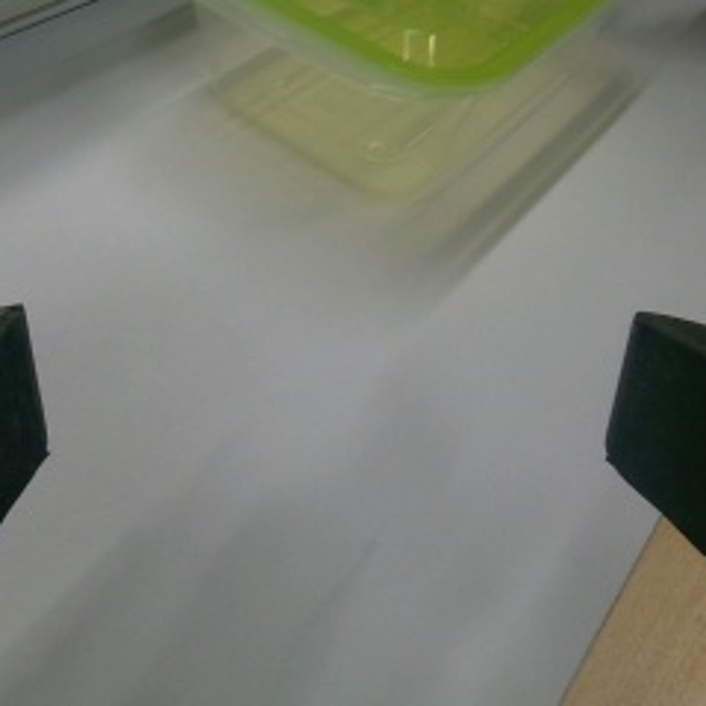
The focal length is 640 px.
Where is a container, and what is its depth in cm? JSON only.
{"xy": [301, 66], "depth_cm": 23.2}
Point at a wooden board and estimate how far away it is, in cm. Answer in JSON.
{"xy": [686, 648], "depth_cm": 13.6}
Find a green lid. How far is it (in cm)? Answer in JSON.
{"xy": [439, 42], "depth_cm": 24.4}
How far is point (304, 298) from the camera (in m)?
0.172
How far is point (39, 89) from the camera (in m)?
0.212
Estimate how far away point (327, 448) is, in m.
0.147
